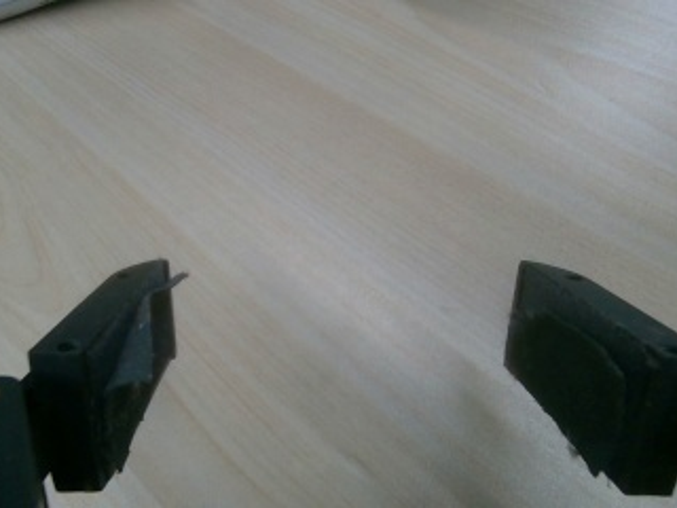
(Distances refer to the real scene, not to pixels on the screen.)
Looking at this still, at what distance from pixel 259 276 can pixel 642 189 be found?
0.417 feet

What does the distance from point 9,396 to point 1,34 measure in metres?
0.246

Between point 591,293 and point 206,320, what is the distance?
10.7cm

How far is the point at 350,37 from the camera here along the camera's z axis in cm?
19.8

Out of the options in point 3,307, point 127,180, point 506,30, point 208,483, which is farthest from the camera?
point 506,30

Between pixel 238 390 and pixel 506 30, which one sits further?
pixel 506 30

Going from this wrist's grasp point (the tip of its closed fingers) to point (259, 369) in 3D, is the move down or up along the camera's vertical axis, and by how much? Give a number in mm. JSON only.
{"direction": "down", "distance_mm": 28}

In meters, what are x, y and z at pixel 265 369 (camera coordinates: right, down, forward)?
(-0.022, 0.035, 0.137)

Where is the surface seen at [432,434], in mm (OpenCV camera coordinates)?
(25, 49, 127)

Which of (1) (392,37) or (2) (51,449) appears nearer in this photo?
(2) (51,449)

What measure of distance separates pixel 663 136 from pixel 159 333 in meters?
0.173

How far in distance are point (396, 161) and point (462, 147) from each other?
0.079 feet

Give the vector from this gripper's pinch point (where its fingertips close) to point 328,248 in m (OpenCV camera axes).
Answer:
(-0.002, -0.008, 0.041)

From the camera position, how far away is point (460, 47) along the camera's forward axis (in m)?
0.191

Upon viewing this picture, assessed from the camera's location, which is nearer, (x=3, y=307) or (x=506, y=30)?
(x=3, y=307)

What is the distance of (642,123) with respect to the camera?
0.552 feet

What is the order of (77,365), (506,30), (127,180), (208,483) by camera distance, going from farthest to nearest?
(506,30) > (127,180) > (208,483) > (77,365)

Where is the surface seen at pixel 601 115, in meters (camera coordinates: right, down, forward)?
(0.093, -0.049, 0.171)

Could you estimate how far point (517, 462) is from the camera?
0.123 metres

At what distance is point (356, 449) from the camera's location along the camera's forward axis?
0.413 ft

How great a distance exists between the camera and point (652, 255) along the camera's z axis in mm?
147

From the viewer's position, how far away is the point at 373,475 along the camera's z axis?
0.403 ft

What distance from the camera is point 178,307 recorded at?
0.147 metres

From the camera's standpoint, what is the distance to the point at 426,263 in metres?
0.149

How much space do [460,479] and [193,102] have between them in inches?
6.56

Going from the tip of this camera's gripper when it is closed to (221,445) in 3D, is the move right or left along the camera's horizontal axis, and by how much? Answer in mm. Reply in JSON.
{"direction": "left", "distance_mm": 32}

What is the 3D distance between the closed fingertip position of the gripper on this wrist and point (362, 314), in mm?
34
